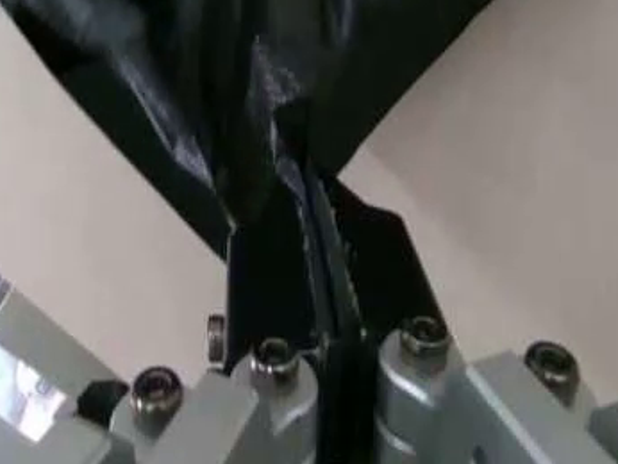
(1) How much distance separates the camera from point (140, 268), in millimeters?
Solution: about 543 millimeters
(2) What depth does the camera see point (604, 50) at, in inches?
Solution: about 14.4 inches
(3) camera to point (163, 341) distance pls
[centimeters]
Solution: about 60.2 centimeters
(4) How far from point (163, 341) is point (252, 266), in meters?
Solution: about 0.518 meters
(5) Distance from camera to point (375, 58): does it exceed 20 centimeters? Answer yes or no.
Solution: yes
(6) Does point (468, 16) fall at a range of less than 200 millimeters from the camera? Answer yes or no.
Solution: no
